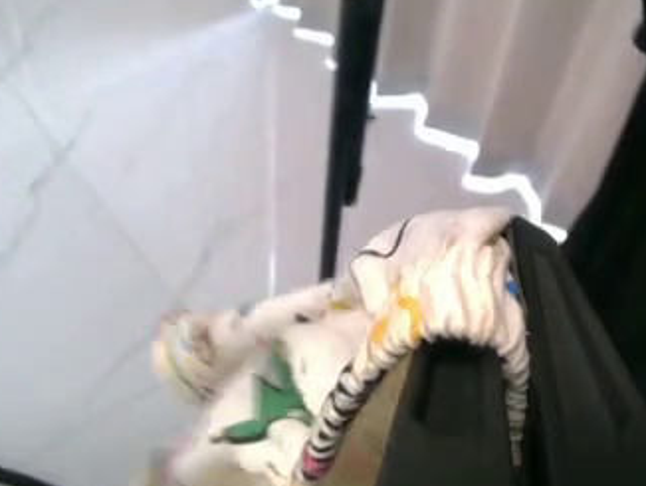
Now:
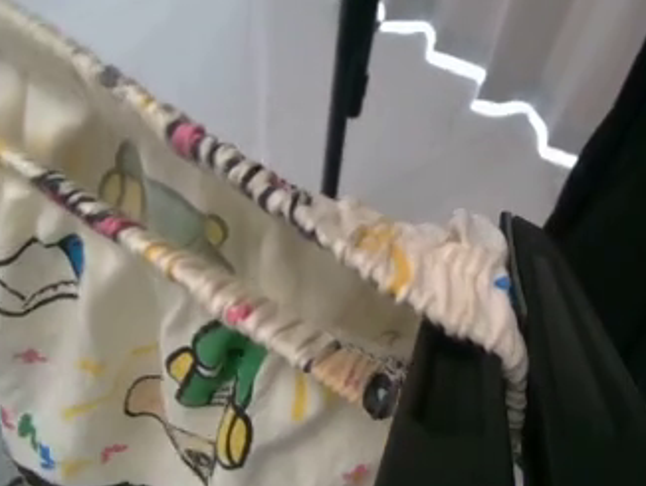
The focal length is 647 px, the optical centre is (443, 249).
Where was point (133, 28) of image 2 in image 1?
[142, 104]
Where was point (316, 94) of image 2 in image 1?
[319, 166]
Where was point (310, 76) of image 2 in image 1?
[313, 148]
